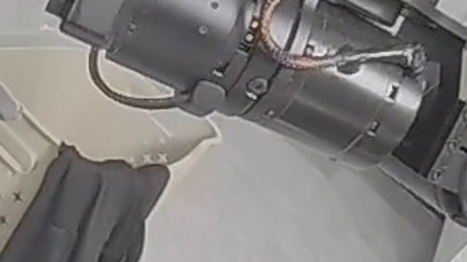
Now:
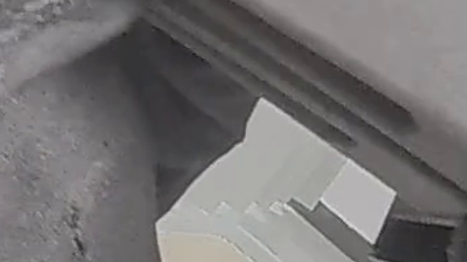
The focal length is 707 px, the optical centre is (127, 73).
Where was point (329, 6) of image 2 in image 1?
out of view
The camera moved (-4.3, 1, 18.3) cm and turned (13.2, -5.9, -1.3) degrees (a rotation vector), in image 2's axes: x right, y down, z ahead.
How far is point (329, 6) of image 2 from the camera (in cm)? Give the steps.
In image 1: out of view, so can't triangulate
Depth by eye ~ 6.9 cm
